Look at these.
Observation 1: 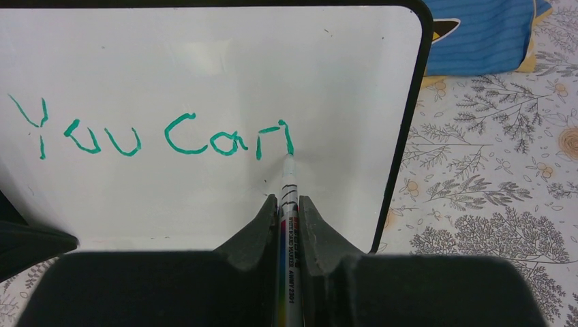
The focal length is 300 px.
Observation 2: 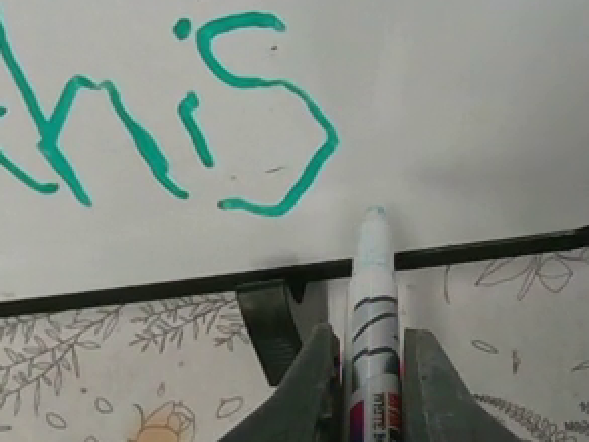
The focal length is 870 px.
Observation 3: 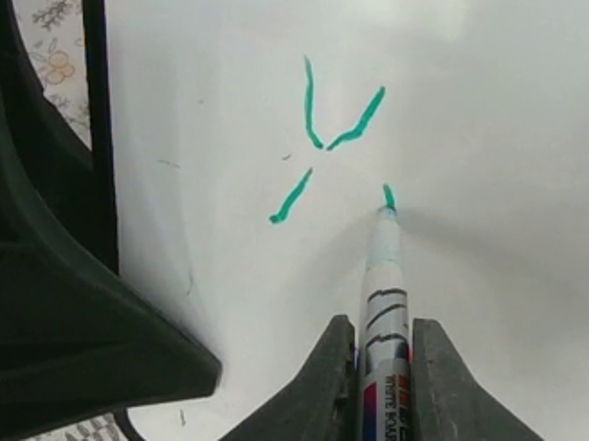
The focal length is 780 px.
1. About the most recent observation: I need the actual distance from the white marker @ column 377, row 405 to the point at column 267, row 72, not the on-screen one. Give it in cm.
Looks like 9.3 cm.
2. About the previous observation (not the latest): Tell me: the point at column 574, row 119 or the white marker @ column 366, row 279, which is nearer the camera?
The nearer one is the white marker @ column 366, row 279.
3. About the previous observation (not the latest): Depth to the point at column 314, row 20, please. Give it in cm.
Roughly 18.9 cm.
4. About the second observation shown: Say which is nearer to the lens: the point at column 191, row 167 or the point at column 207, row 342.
The point at column 191, row 167 is closer.
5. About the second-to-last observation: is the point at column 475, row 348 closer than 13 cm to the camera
No.
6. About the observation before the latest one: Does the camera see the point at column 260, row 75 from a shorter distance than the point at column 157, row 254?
Yes.
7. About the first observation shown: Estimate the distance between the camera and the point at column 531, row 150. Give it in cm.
It's about 31.8 cm away.
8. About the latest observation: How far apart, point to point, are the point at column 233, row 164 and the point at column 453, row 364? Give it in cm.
10.2 cm or so.
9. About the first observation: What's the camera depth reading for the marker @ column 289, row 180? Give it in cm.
Estimated at 15.2 cm.
